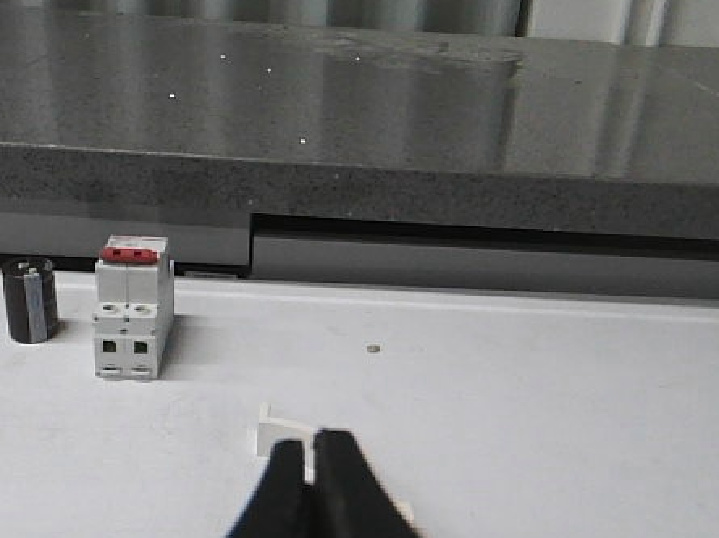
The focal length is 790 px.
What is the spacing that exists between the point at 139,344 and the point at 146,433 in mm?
57

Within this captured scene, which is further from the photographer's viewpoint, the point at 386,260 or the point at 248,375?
the point at 386,260

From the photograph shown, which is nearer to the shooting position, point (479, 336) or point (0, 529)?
point (0, 529)

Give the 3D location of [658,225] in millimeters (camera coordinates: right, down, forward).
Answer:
(209, -31, 580)

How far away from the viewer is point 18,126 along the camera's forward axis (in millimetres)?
565

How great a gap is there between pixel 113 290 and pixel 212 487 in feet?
0.426

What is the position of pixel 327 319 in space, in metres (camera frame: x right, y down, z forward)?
(-0.022, 0.034, 0.538)

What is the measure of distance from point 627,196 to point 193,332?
313mm

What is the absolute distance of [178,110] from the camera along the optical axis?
647 millimetres

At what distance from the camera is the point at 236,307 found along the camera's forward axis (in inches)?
21.35

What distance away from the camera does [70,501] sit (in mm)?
360

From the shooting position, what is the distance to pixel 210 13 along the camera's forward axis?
4.115 feet

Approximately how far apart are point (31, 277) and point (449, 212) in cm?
28.3

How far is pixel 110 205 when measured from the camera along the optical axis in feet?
1.815

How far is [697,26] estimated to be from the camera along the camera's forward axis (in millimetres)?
1298

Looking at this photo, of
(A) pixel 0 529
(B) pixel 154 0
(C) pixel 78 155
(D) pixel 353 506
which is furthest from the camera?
(B) pixel 154 0

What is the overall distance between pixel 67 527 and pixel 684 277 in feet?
1.541

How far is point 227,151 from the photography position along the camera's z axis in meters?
0.556

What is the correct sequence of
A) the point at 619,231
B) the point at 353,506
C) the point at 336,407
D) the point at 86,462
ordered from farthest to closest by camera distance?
1. the point at 619,231
2. the point at 336,407
3. the point at 86,462
4. the point at 353,506

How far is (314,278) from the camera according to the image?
590mm

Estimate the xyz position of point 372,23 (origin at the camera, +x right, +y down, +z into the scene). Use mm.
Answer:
(20, -391, 1282)

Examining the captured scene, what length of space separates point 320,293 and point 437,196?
10.7cm

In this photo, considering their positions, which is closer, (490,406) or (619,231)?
(490,406)
